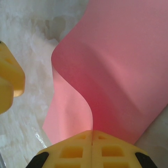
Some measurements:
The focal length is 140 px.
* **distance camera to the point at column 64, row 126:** 14.2 cm
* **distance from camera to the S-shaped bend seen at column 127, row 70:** 9.3 cm
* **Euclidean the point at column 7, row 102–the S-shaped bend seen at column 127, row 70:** 7.4 cm
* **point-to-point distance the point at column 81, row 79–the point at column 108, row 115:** 4.1 cm
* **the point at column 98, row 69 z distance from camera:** 11.2 cm
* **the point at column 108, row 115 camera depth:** 10.6 cm
